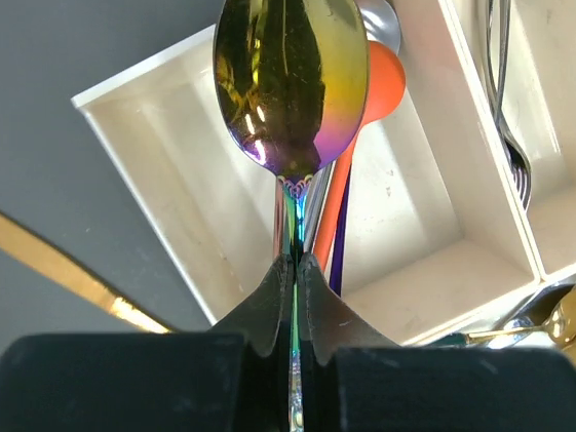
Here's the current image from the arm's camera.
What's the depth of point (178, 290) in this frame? Looks like 25.6 cm.
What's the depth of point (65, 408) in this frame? Looks like 3.1 cm.
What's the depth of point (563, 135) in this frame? Looks like 23.4 cm.
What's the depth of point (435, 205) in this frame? Looks like 24.9 cm.
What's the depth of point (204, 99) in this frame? Looks like 22.6 cm.
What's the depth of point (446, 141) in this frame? Looks like 21.4 cm.
